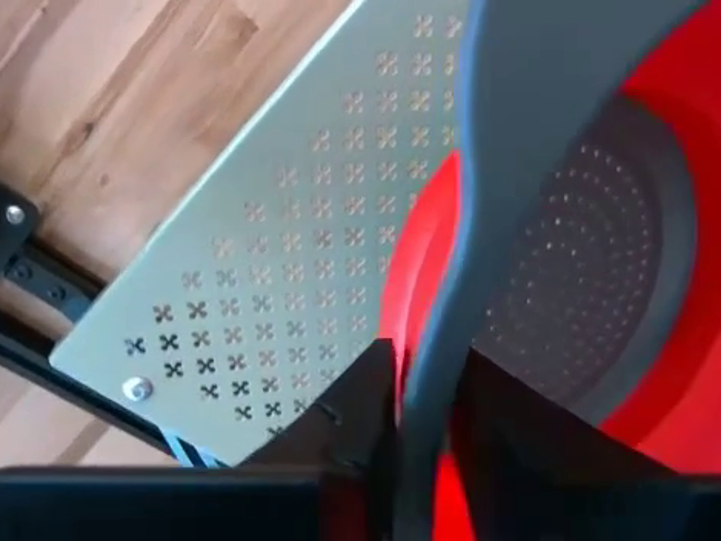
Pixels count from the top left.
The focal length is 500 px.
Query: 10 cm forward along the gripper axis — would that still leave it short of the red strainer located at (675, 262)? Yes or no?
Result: No.
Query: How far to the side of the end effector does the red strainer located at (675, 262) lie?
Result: 9.7 cm right.
